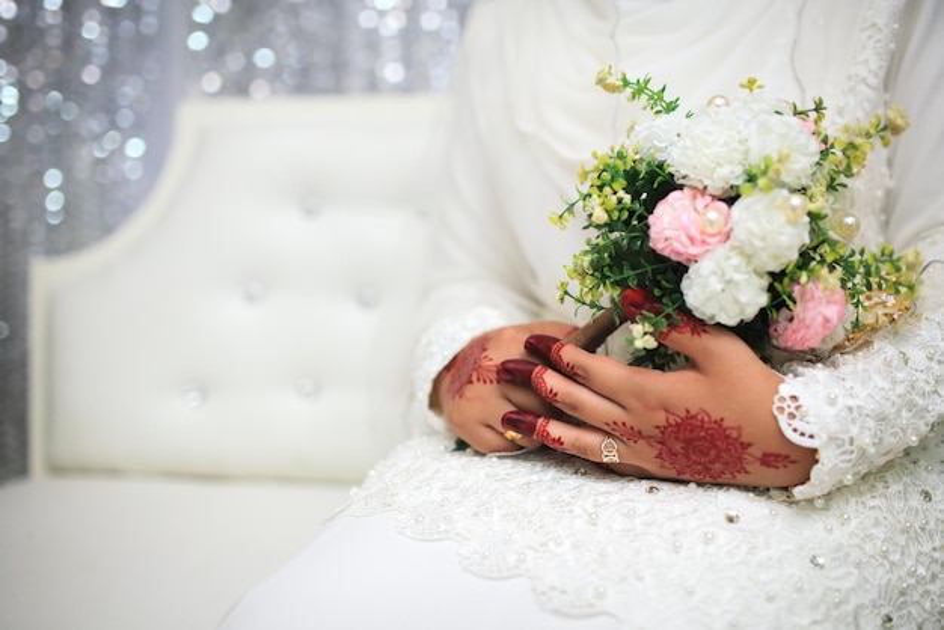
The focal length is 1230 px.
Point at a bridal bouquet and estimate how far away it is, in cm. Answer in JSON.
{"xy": [736, 225], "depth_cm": 62.0}
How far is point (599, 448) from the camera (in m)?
0.68
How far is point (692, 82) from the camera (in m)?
0.79
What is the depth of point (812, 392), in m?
0.64
